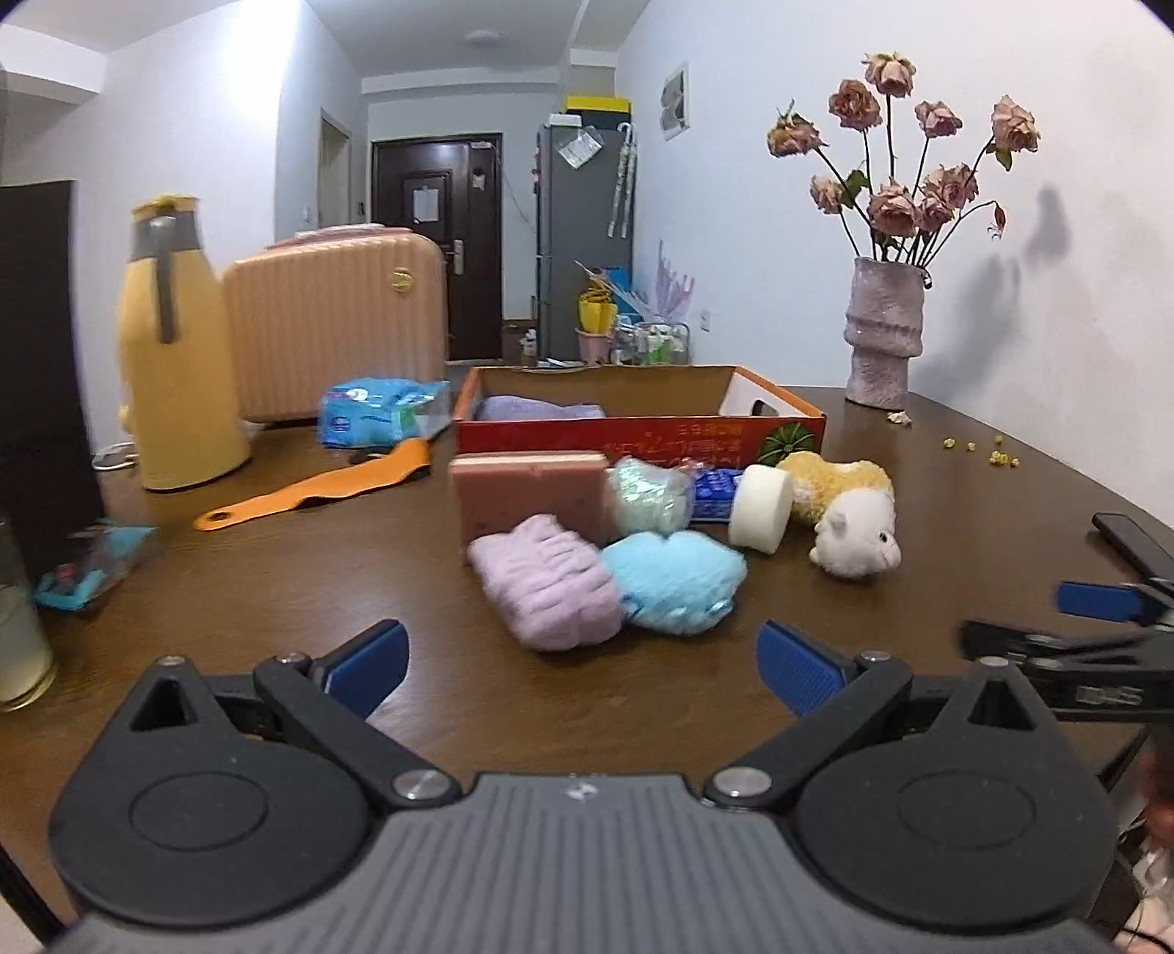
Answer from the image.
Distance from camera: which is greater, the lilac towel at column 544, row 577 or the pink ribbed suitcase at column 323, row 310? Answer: The pink ribbed suitcase.
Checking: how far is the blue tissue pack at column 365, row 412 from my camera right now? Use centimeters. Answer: ~55.5 cm.
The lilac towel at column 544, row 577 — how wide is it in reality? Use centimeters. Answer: ~6.0 cm.
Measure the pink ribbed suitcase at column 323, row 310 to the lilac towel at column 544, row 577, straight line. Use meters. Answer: ~0.513 m.
